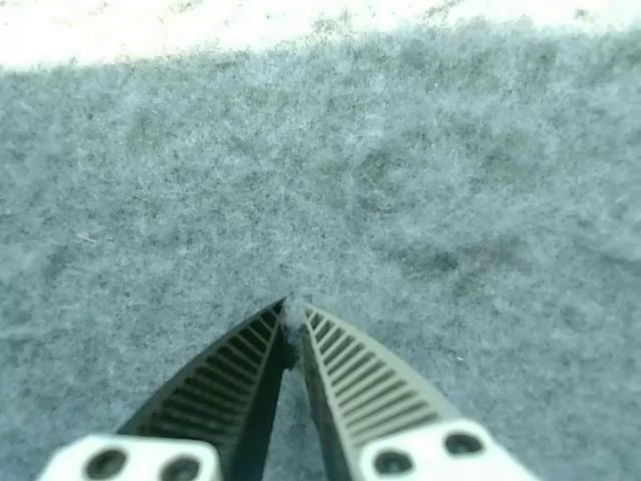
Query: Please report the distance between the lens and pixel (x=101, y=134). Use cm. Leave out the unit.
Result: 13.8
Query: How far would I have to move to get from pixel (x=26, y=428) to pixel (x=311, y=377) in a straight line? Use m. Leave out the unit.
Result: 0.088
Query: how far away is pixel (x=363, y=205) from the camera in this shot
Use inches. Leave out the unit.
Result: 5.2
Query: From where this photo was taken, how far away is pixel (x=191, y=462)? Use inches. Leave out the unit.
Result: 2.8
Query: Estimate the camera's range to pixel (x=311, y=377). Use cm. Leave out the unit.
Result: 11.0
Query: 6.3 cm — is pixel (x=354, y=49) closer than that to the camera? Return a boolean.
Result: False
